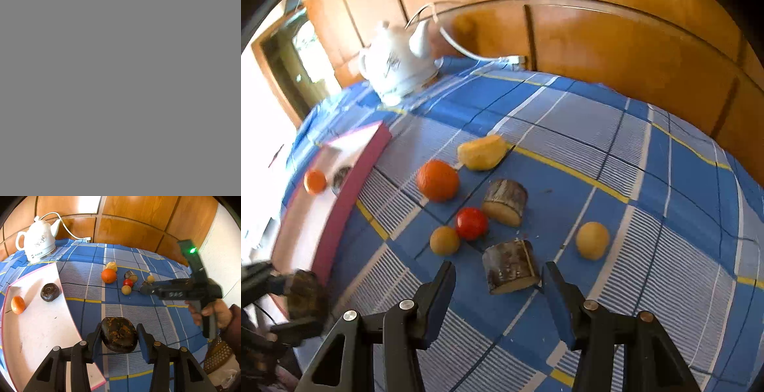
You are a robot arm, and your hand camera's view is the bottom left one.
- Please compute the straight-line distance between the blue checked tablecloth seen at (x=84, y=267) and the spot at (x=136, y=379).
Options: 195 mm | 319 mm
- 319 mm
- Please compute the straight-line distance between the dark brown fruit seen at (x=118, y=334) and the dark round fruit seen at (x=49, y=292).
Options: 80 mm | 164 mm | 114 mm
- 164 mm
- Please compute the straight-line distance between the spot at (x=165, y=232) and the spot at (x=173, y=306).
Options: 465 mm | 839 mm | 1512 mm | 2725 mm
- 465 mm
